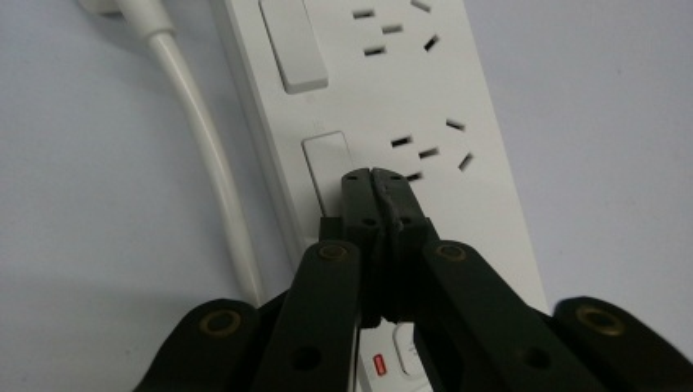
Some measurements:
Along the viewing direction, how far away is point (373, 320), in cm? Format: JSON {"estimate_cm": 8.1}
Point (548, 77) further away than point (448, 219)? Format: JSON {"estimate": true}
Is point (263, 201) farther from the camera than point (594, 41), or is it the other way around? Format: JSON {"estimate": "point (594, 41)"}
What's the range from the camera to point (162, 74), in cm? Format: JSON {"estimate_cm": 11.6}
